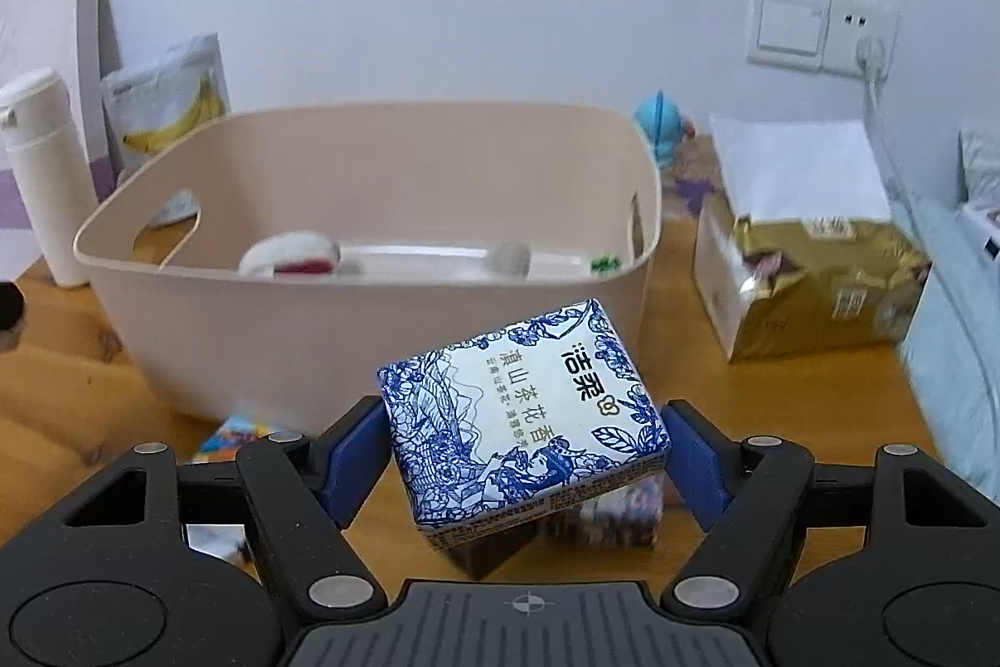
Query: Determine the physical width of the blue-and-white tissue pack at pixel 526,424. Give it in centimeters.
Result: 5.4 centimeters
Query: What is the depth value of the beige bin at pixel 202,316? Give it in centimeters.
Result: 24.4 centimeters
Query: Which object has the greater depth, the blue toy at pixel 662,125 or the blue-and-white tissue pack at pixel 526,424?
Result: The blue toy
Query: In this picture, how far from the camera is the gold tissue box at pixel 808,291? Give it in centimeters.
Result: 32.5 centimeters
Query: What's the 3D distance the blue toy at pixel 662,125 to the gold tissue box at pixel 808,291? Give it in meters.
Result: 0.269 meters
